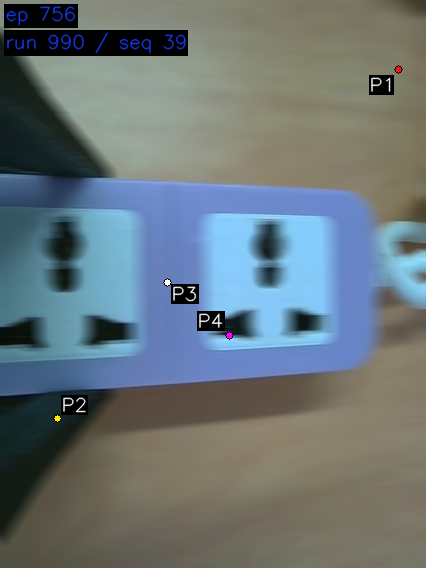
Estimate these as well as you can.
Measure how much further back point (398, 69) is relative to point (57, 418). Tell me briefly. Just about 7.3 cm.
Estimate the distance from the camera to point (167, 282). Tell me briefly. Maybe 7.8 cm.
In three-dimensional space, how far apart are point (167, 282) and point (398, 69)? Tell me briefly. Just about 13.3 cm.
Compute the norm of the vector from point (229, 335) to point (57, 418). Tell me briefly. Approximately 4.1 cm.
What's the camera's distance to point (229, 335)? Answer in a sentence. It's about 8.5 cm away.
